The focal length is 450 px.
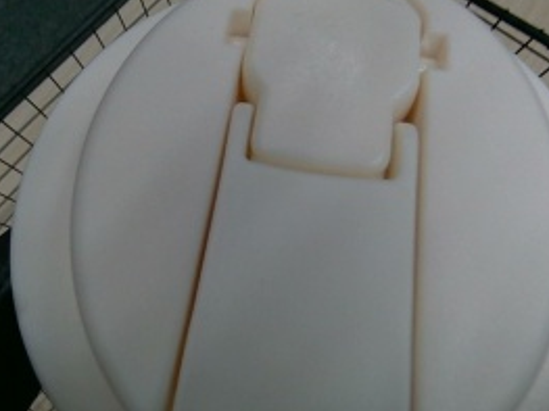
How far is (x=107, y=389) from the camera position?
0.059 metres

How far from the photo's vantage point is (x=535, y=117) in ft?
0.221

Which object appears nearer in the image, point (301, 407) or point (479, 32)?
point (301, 407)

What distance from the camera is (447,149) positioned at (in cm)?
6.5

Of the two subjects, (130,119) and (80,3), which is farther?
(80,3)

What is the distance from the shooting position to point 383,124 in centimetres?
6.5

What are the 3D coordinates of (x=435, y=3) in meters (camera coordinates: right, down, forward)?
(0.027, -0.034, 0.076)

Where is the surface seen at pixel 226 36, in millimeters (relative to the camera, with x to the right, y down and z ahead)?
(-8, -27, 73)

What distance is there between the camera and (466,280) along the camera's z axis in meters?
0.059

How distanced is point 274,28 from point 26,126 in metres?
0.329

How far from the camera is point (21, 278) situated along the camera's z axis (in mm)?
65

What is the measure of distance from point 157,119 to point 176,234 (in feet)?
0.060

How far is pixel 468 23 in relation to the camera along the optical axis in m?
0.074

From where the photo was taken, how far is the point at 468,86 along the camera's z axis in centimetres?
6.9

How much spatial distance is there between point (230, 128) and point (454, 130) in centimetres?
3.2

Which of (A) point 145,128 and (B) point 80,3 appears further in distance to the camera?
(B) point 80,3

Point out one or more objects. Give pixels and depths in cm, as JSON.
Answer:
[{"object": "cream lid", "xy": [316, 205], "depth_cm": 6.1}]

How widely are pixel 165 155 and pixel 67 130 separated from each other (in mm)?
23
